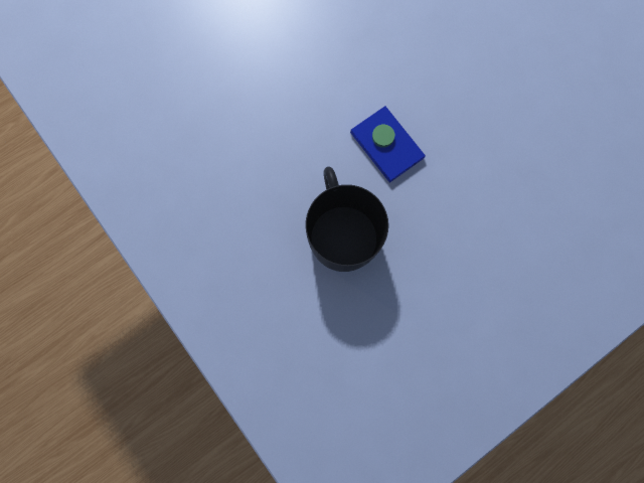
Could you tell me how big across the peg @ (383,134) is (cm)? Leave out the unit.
2.5
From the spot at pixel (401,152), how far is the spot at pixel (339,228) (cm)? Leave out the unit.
11.2
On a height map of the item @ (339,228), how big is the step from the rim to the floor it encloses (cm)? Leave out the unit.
7.0
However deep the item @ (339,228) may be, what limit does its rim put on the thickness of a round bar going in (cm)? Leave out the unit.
7.9
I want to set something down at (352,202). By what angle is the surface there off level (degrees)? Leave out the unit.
85
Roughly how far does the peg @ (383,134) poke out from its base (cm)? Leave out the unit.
0.7
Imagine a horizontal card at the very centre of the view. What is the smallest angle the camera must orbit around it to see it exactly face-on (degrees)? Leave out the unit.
11
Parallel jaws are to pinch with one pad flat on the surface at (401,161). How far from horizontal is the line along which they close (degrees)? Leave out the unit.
90
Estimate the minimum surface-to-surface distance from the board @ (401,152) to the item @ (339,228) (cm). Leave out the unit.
4.5
